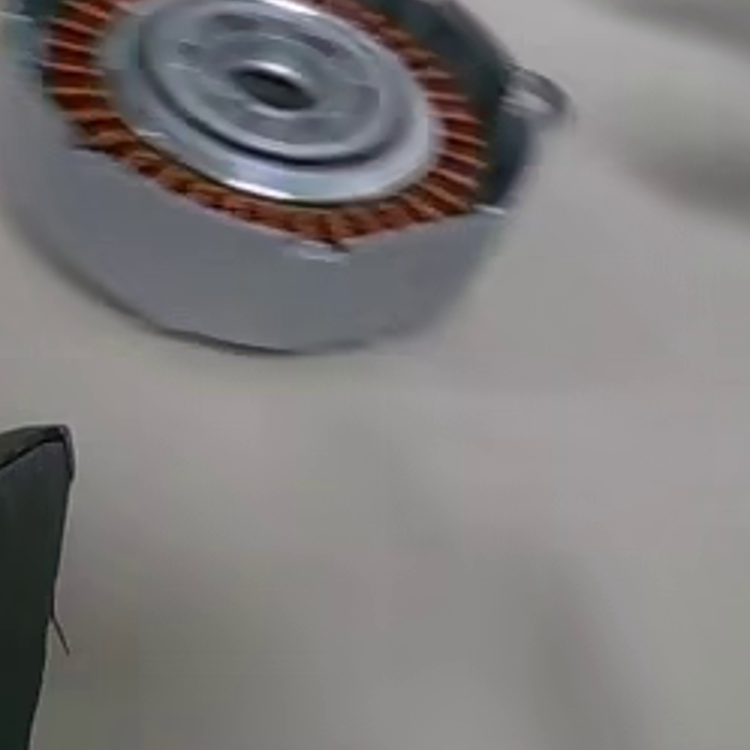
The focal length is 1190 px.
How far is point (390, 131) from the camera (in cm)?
18.5
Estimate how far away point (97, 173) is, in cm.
15.5
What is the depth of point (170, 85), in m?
0.17
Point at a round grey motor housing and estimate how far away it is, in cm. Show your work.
Position in the image: (266, 143)
Edge pixels: (14, 7), (486, 254)
Size in the image = √((486 − 14)² + (254 − 7)²) = 533 px
Physical size ≈ 7.9 cm
Distance from the camera = focal length × physical size ÷ size in the image = 1190 × 7.9 ÷ 533 = 17.6 cm
